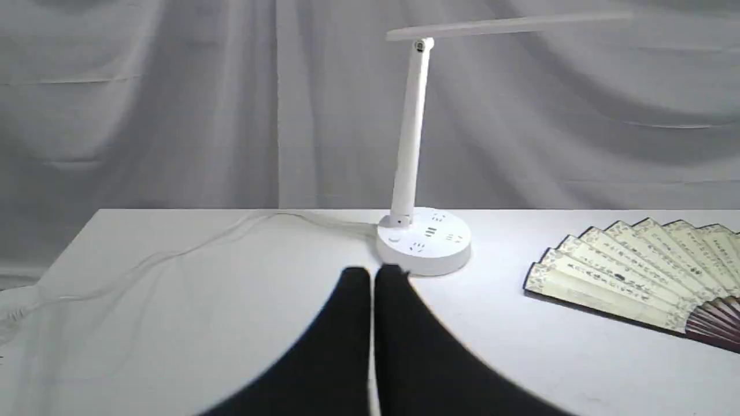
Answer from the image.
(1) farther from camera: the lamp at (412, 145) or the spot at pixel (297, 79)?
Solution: The spot at pixel (297, 79)
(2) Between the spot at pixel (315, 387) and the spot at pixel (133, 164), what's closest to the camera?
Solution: The spot at pixel (315, 387)
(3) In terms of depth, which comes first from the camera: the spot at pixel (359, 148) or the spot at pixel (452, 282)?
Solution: The spot at pixel (452, 282)
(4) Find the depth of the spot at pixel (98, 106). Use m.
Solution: Approx. 1.6 m
